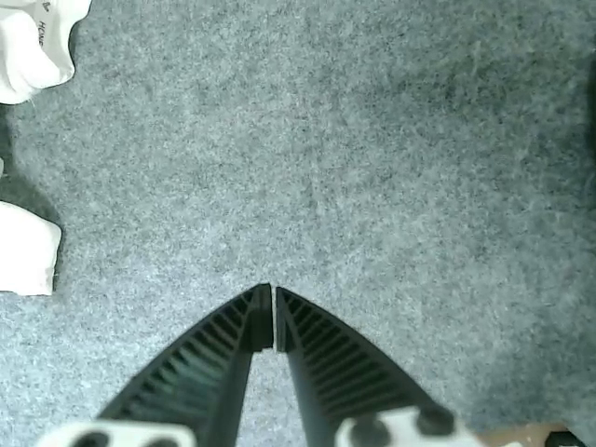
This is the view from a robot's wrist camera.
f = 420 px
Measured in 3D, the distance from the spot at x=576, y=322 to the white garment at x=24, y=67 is 336 mm.
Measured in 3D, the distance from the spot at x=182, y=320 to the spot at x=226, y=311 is 165 mm.
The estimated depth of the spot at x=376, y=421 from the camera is 74 mm.
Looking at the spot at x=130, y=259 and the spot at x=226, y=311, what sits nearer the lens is the spot at x=226, y=311.
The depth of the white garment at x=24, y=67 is 236 mm.
